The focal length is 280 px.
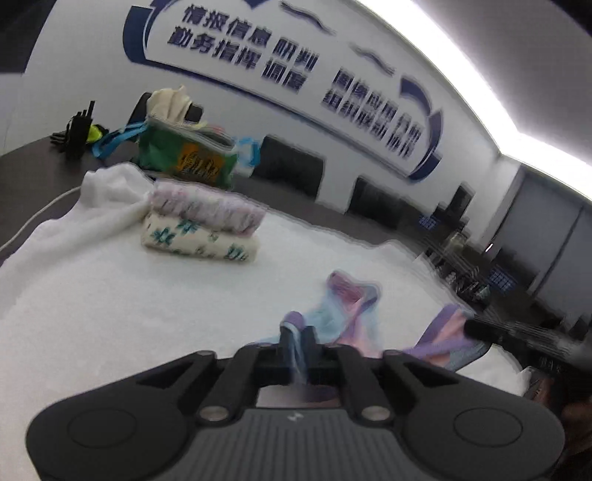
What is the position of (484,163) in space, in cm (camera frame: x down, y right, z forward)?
(-172.2, 311.8, 348.9)

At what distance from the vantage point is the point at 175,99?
1.433 meters

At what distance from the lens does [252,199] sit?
0.828 metres

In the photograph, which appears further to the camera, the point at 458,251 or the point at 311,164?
the point at 311,164

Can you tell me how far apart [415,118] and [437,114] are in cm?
41.0

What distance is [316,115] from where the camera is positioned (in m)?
2.523

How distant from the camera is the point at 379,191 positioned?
6.395ft

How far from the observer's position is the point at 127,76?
1674mm

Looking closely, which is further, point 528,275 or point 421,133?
point 421,133

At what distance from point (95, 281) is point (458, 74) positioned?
157.57 inches

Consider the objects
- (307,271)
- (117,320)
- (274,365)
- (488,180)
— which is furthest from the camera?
(488,180)

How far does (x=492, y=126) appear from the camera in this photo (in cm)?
298.1

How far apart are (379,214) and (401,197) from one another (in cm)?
169.9

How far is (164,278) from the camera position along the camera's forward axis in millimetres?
333

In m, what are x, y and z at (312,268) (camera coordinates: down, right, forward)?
(0.001, 0.036, 0.578)

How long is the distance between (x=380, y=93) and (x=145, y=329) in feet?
10.647

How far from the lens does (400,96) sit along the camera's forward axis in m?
2.603

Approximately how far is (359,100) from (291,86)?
30.79 inches

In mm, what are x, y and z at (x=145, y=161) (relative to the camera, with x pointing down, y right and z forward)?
(-288, -403, 622)

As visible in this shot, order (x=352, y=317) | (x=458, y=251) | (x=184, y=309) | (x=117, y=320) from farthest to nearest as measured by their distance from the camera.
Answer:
(x=458, y=251) → (x=352, y=317) → (x=184, y=309) → (x=117, y=320)

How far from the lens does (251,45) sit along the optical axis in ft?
6.277

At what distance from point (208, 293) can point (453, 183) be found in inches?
167.80

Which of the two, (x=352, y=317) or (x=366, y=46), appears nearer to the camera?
(x=352, y=317)
